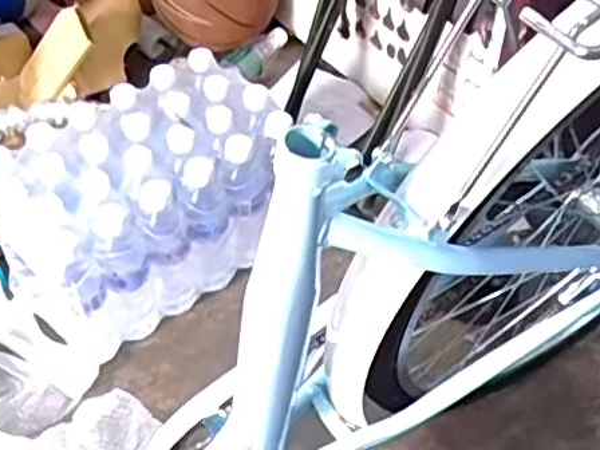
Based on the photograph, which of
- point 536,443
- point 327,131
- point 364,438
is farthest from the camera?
point 536,443

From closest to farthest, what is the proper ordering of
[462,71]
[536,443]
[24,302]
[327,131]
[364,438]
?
[327,131]
[364,438]
[536,443]
[24,302]
[462,71]

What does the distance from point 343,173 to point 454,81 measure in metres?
0.760

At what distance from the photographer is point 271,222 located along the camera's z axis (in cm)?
45.1

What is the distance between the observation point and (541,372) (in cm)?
96.6

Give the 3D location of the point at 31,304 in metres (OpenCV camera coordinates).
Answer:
(-0.353, 0.105, 0.991)

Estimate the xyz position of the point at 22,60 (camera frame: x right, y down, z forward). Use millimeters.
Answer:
(-472, -279, 1278)

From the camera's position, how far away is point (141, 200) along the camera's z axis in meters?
0.889

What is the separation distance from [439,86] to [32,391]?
0.718 metres

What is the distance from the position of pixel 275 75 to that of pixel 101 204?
624 millimetres

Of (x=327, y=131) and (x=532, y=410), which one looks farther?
(x=532, y=410)

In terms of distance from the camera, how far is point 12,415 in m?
0.908

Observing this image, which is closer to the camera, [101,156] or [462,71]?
[101,156]

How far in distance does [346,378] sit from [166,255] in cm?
33.6

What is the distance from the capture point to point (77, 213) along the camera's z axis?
0.899m

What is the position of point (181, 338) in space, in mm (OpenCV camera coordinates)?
(-156, 149, 996)

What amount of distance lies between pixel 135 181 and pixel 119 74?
16.39 inches

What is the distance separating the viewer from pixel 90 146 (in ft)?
3.095

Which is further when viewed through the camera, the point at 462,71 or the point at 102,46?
the point at 102,46

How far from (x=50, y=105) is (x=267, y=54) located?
16.37 inches

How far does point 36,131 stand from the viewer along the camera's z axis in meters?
0.957

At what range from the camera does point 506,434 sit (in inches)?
35.86

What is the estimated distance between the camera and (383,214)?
53.6 cm
